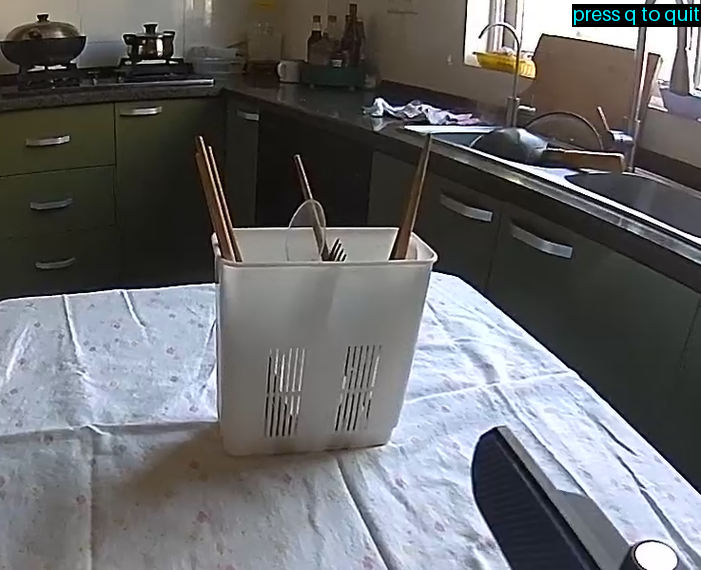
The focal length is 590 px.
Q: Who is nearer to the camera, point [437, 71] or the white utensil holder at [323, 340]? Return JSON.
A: {"estimate": "white utensil holder at [323, 340]"}
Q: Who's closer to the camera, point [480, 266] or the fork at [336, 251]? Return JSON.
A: {"estimate": "fork at [336, 251]"}
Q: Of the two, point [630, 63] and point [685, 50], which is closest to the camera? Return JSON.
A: {"estimate": "point [685, 50]"}
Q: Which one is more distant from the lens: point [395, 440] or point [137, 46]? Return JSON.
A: {"estimate": "point [137, 46]"}
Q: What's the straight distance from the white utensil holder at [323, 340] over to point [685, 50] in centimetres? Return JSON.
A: {"estimate_cm": 95.6}
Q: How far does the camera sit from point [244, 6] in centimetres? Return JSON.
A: {"estimate_cm": 242.3}
